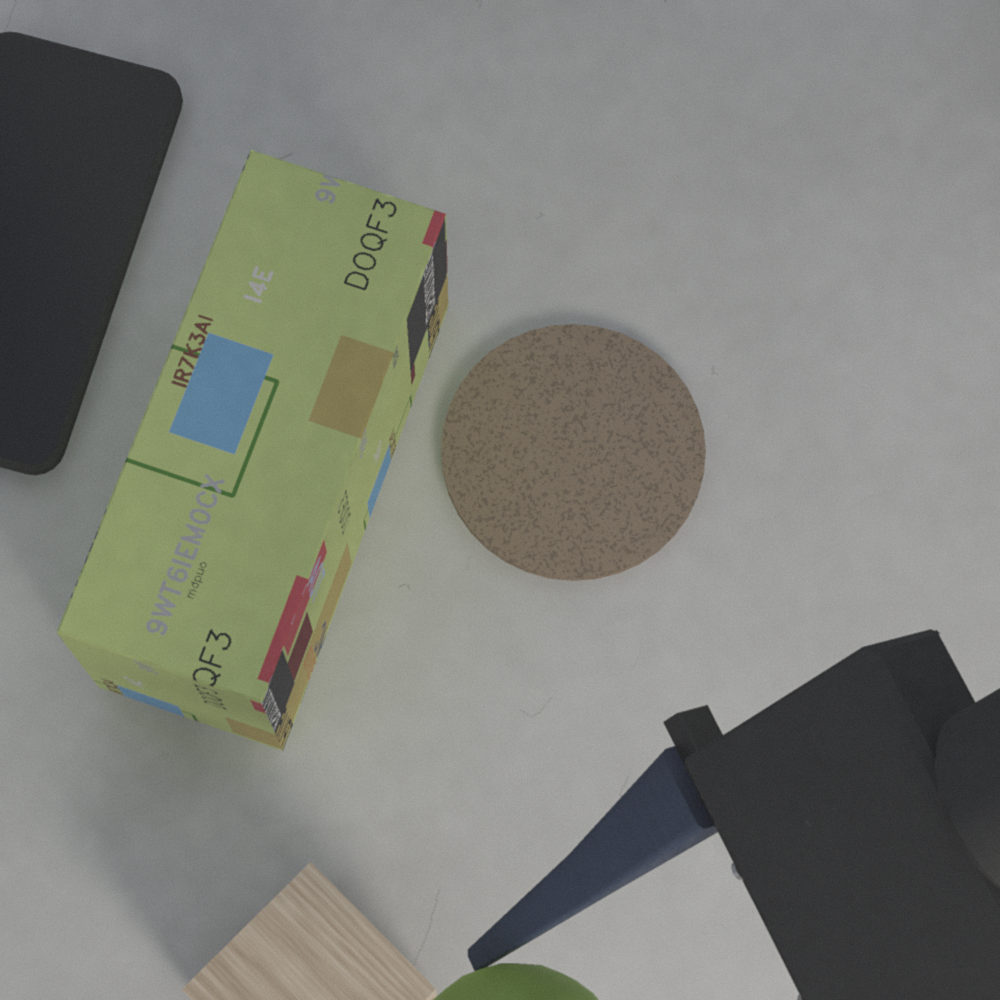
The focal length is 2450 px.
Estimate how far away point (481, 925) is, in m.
0.794
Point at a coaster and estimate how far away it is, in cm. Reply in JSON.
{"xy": [573, 452], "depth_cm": 83.2}
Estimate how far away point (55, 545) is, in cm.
82.5
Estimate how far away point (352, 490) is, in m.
0.764
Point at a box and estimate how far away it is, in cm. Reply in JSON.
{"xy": [262, 451], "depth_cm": 74.4}
